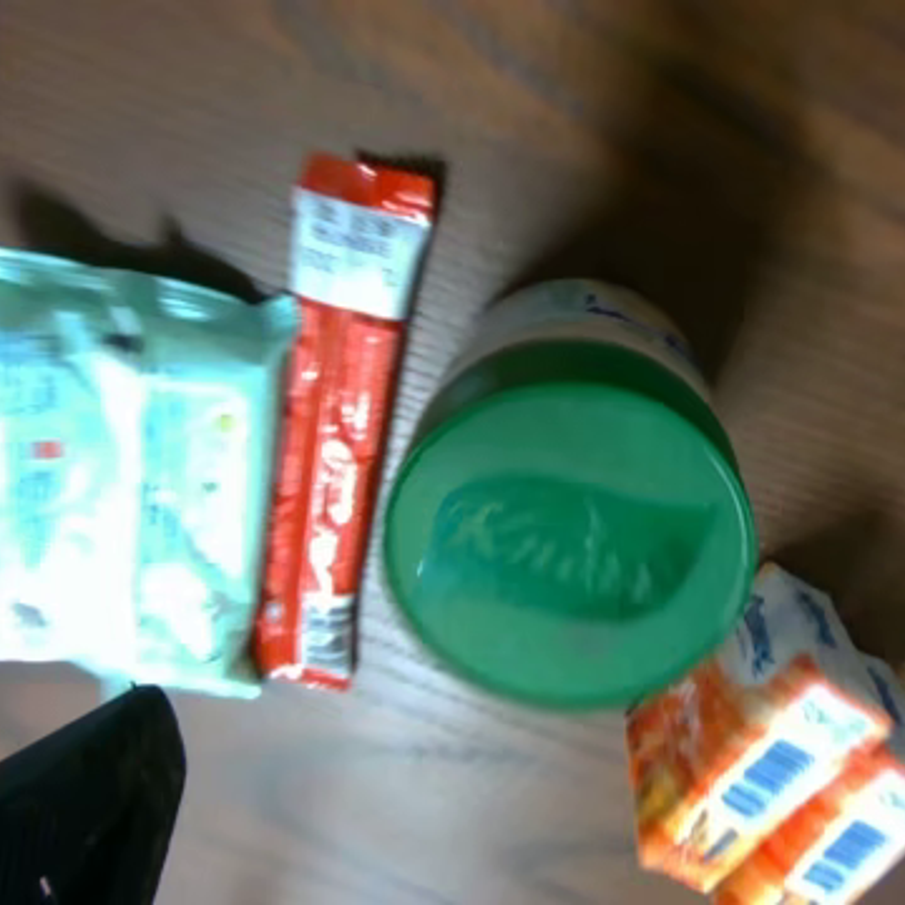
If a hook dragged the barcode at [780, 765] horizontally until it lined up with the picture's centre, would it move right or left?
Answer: Left.
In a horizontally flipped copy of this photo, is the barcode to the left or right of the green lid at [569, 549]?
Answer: Left.
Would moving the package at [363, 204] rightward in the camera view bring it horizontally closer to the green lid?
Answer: Yes.
